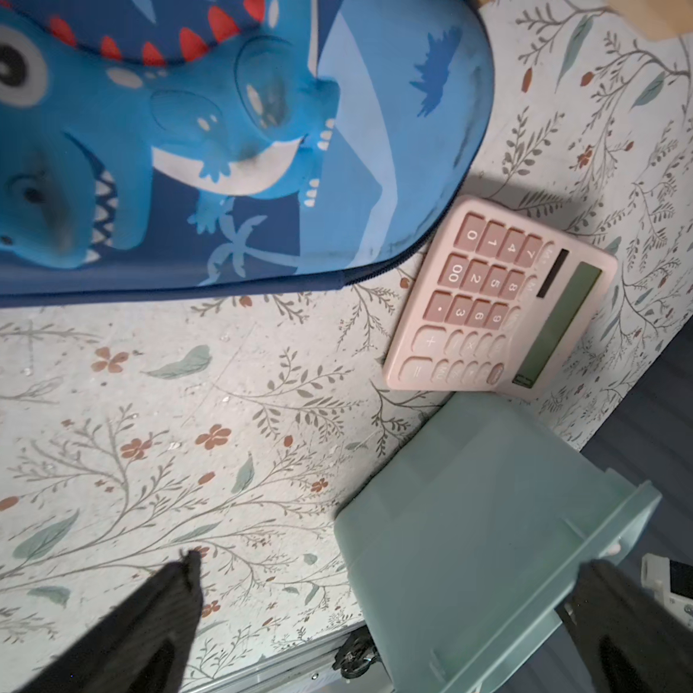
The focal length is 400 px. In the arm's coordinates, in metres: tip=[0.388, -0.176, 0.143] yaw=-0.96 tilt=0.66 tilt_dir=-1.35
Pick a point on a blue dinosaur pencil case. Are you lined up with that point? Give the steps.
Blue dinosaur pencil case: at (60, 151)
Spot straight below the gripper: (210, 314)
Error right in the image: about -0.026 m
Error up in the image: about 0.074 m
Image right, in the arm's axes = (cos(yaw), sin(yaw)) = (cos(-0.96), sin(-0.96)) = (0.574, -0.819)
Image up, in the arm's axes = (-sin(yaw), cos(yaw)) = (0.819, 0.574)
Move = error right * image right + error up * image up = -0.026 * (0.574, -0.819) + 0.074 * (0.819, 0.574) = (0.046, 0.064) m
New position = tip + move = (0.388, -0.176) + (0.046, 0.064) = (0.434, -0.112) m
Length of the move = sqrt(0.046^2 + 0.064^2) = 0.079 m
Lined up (within 0.02 m)? 0.079 >= 0.02, so no
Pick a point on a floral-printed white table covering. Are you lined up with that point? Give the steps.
Floral-printed white table covering: at (40, 448)
Spot straight below the gripper: (210, 314)
Error right in the image: about -0.077 m
Error up in the image: about -0.034 m
Image right, in the arm's axes = (cos(yaw), sin(yaw)) = (cos(-0.96), sin(-0.96)) = (0.574, -0.819)
Image up, in the arm's axes = (-sin(yaw), cos(yaw)) = (0.819, 0.574)
Move = error right * image right + error up * image up = -0.077 * (0.574, -0.819) + (-0.034) * (0.819, 0.574) = (-0.072, 0.044) m
New position = tip + move = (0.388, -0.176) + (-0.072, 0.044) = (0.316, -0.132) m
Length of the move = sqrt((-0.072)^2 + 0.044^2) = 0.084 m
Lined up (within 0.02 m)? 0.084 >= 0.02, so no
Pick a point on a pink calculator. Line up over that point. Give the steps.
Pink calculator: at (506, 297)
Spot straight below the gripper: (210, 314)
Error right in the image: about 0.170 m
Error up in the image: about -0.041 m (measured in the arm's xy plane; from this camera angle, the point appears above the landing spot)
Image right, in the arm's axes = (cos(yaw), sin(yaw)) = (cos(-0.96), sin(-0.96)) = (0.574, -0.819)
Image up, in the arm's axes = (-sin(yaw), cos(yaw)) = (0.819, 0.574)
Move = error right * image right + error up * image up = 0.170 * (0.574, -0.819) + (-0.041) * (0.819, 0.574) = (0.064, -0.163) m
New position = tip + move = (0.388, -0.176) + (0.064, -0.163) = (0.452, -0.339) m
Length of the move = sqrt(0.064^2 + (-0.163)^2) = 0.175 m
Lined up before moving (within 0.02 m)? 0.175 >= 0.02, so no
